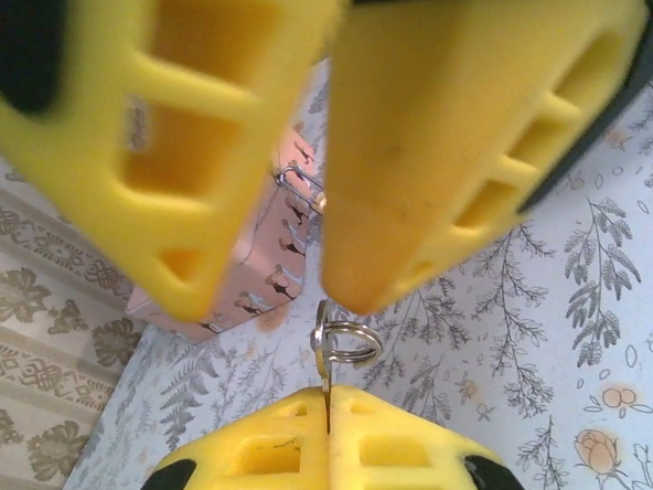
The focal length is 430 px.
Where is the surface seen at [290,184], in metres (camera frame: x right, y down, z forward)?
(-0.039, -0.065, 0.467)

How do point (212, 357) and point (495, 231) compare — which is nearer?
point (495, 231)

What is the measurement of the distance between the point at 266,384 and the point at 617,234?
0.923 feet

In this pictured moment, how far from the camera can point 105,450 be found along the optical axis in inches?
19.04

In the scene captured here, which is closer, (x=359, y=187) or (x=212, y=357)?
(x=359, y=187)

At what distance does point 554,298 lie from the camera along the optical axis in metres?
0.249

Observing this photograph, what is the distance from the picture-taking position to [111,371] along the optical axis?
22.34 inches

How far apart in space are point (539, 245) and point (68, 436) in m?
0.570

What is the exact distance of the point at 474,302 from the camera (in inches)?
11.12

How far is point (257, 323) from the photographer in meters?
0.429

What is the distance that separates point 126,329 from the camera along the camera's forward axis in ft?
1.931

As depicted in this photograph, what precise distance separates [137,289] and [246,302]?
0.425 feet

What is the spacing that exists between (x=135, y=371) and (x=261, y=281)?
10.77 inches

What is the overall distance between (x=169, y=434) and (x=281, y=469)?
40.7cm

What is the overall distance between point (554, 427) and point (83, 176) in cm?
24.2

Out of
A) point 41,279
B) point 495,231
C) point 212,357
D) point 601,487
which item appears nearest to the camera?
point 495,231

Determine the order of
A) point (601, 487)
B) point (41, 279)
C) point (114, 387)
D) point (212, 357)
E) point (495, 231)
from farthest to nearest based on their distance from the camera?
point (114, 387)
point (41, 279)
point (212, 357)
point (601, 487)
point (495, 231)

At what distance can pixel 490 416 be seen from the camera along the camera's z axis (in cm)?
23.5

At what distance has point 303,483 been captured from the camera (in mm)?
58

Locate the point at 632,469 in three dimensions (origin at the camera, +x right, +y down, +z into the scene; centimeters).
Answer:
(13.3, 9.8, 18.5)

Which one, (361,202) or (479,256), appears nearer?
(361,202)

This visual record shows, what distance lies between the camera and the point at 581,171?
0.937 ft

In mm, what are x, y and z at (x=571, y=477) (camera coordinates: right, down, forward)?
(114, 108, 197)
